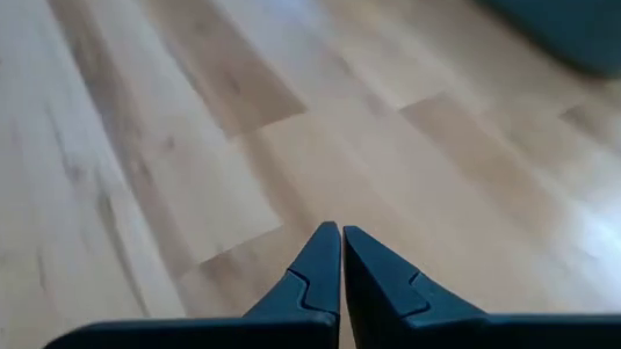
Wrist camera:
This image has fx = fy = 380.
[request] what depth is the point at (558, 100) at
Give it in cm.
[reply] Approximately 23.8 cm.
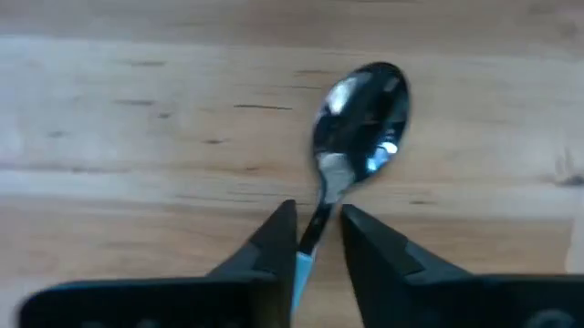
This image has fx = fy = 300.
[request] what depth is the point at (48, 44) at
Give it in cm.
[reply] Approximately 9.2 cm.
